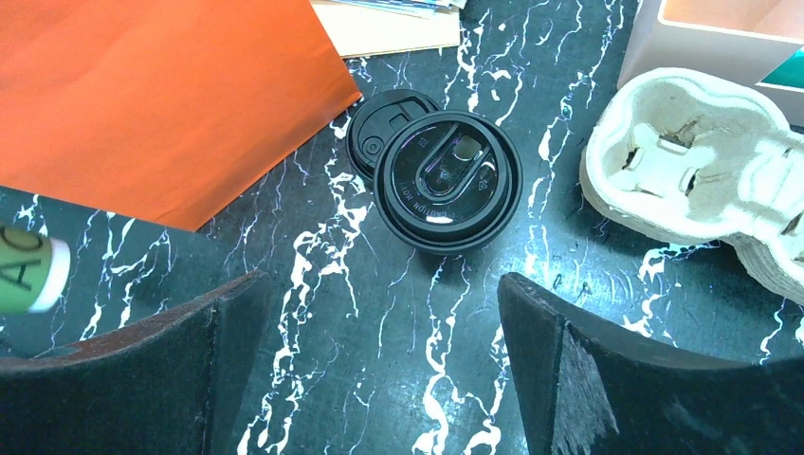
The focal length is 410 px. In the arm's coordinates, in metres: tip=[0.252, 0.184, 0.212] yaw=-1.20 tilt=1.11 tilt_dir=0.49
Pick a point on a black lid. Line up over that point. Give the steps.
Black lid: at (447, 172)
Where the gripper would land: (444, 304)
Offset right in the image: about 0.018 m
Offset up in the image: about 0.069 m
Image right, in the arm's axes = (cos(yaw), sin(yaw)) = (cos(-1.20), sin(-1.20)) = (0.362, -0.932)
Image up, in the arm's axes = (-sin(yaw), cos(yaw)) = (0.932, 0.362)
Move = offset right * image right + offset up * image up = 0.018 * (0.362, -0.932) + 0.069 * (0.932, 0.362) = (0.071, 0.008) m
Goal = tip + move = (0.252, 0.184) + (0.071, 0.008) = (0.323, 0.192) m
Distance to move = sqrt(0.071^2 + 0.008^2) = 0.071 m
Lined up before the move (within 0.02 m)? 0.071 >= 0.02, so no
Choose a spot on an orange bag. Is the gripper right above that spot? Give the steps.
Orange bag: at (166, 94)
Where the gripper would land: (444, 304)
Offset right in the image: about -0.150 m
Offset up in the image: about 0.123 m
Image right, in the arm's axes = (cos(yaw), sin(yaw)) = (cos(-1.20), sin(-1.20)) = (0.362, -0.932)
Image up, in the arm's axes = (-sin(yaw), cos(yaw)) = (0.932, 0.362)
Move = offset right * image right + offset up * image up = -0.150 * (0.362, -0.932) + 0.123 * (0.932, 0.362) = (0.060, 0.184) m
Goal = tip + move = (0.252, 0.184) + (0.060, 0.184) = (0.312, 0.368) m
Distance to move = sqrt(0.060^2 + 0.184^2) = 0.194 m
Lined up (within 0.02 m)? 0.194 >= 0.02, so no
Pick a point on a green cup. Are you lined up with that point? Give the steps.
Green cup: at (34, 255)
Where the gripper would land: (444, 304)
Offset right in the image: about -0.318 m
Offset up in the image: about 0.039 m
Image right, in the arm's axes = (cos(yaw), sin(yaw)) = (cos(-1.20), sin(-1.20)) = (0.362, -0.932)
Image up, in the arm's axes = (-sin(yaw), cos(yaw)) = (0.932, 0.362)
Move = offset right * image right + offset up * image up = -0.318 * (0.362, -0.932) + 0.039 * (0.932, 0.362) = (-0.079, 0.310) m
Goal = tip + move = (0.252, 0.184) + (-0.079, 0.310) = (0.173, 0.494) m
Distance to move = sqrt((-0.079)^2 + 0.310^2) = 0.320 m
Lined up (within 0.02 m)? 0.320 >= 0.02, so no
